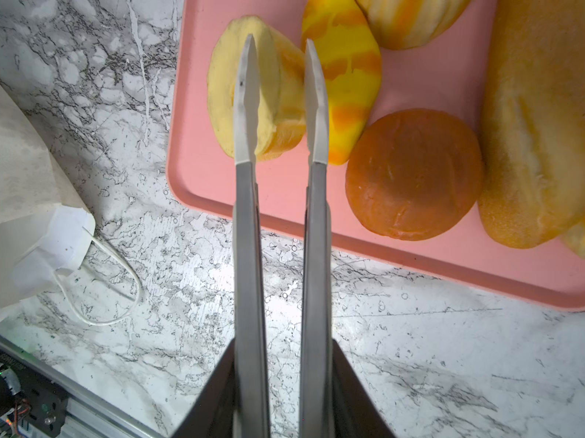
[INFO] gripper-frame offset to the brown bun located at x=415, y=166: right: 88 mm; up: 40 mm; forward: 96 mm
[INFO] fingertip distance (the pink tray located at x=434, y=76): 219 mm
